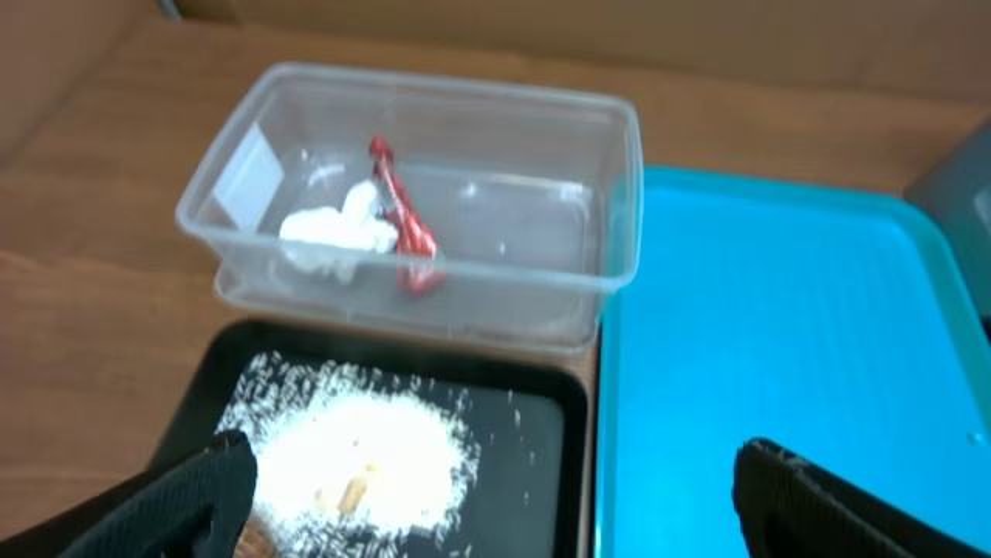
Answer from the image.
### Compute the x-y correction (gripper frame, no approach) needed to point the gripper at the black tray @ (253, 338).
18.9 centimetres left, 13.8 centimetres down

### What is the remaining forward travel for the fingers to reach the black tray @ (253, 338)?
about 25.6 centimetres

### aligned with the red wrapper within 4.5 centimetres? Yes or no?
no

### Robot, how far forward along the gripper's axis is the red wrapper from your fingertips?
about 32.6 centimetres

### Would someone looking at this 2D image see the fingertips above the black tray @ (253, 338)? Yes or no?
no

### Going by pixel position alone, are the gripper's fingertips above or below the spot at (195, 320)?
below

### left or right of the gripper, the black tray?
left

